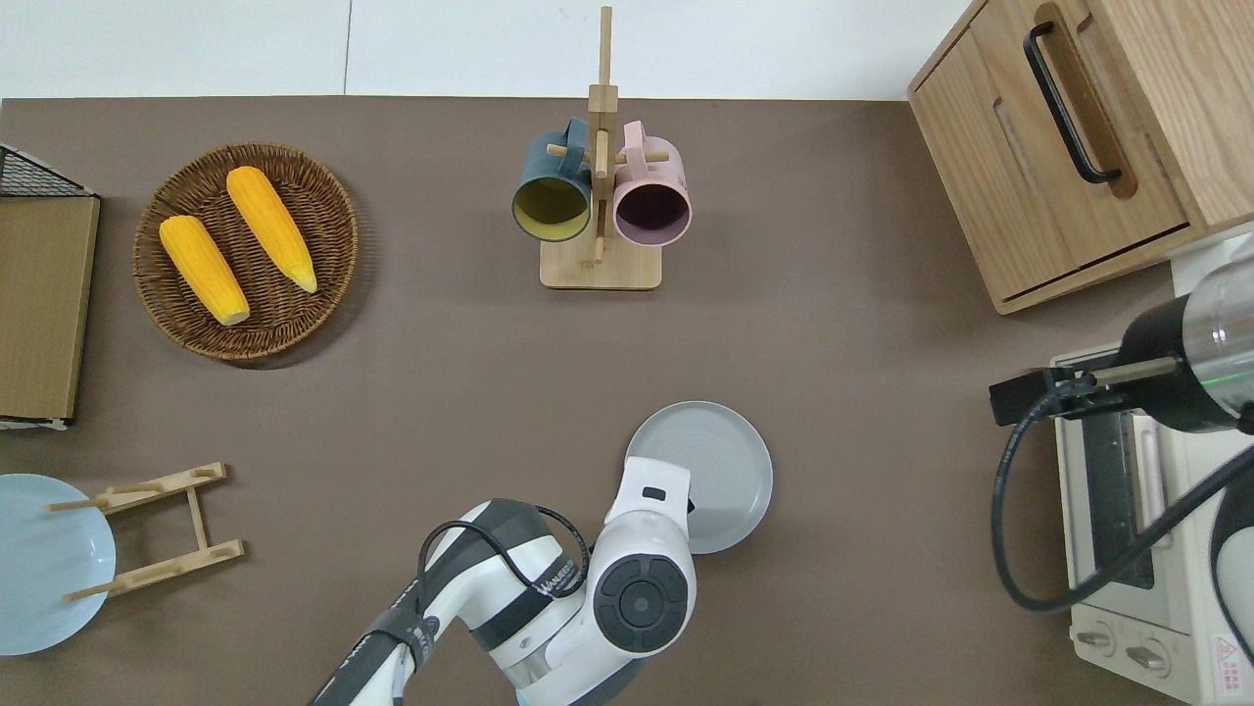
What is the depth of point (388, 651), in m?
0.443
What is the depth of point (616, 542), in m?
0.520
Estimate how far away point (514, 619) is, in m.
0.518
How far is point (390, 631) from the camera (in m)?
0.453
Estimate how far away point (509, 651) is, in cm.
52.1
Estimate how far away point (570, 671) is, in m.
0.507
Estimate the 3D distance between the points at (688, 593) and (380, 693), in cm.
21.5
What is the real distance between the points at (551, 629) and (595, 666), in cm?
4.4
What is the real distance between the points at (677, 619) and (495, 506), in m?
0.170
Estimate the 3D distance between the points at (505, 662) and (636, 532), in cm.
14.2
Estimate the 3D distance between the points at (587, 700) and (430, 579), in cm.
15.4
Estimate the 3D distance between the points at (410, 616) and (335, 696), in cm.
6.7
